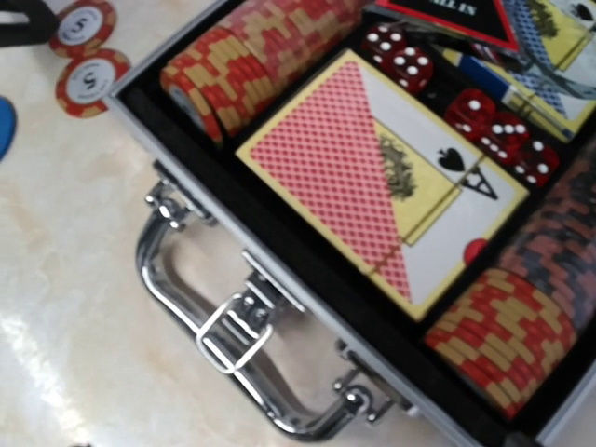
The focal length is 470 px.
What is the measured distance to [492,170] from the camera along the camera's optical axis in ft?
0.544

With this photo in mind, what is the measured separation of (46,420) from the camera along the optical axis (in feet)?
0.580

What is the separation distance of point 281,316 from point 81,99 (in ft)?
0.473

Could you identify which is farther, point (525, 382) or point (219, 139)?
point (219, 139)

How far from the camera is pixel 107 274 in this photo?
0.633ft

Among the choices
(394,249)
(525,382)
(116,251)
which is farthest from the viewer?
(116,251)

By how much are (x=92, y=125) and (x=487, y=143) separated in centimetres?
17.7

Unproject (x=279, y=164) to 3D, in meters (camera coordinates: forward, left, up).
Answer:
(0.174, 0.005, 0.022)

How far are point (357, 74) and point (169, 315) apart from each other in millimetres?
119

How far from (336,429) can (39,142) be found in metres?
0.188

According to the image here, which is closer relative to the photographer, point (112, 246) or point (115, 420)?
point (115, 420)

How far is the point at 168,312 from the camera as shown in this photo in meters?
0.177

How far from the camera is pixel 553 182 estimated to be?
168 millimetres

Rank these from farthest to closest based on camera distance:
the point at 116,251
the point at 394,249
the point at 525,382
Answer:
the point at 116,251, the point at 394,249, the point at 525,382

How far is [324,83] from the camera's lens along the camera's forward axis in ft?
0.594

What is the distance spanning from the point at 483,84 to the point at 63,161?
0.192 metres

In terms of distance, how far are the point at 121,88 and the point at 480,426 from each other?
7.04 inches

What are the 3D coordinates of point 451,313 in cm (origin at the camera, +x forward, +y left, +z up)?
(14.6, -5.0, -2.9)

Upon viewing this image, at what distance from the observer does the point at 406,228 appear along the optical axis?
162 millimetres

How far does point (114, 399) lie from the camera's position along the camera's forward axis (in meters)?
0.178

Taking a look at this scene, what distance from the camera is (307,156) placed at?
0.173 metres

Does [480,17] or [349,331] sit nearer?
[349,331]

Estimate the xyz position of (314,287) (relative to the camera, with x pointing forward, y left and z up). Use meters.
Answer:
(0.152, -0.007, -0.020)
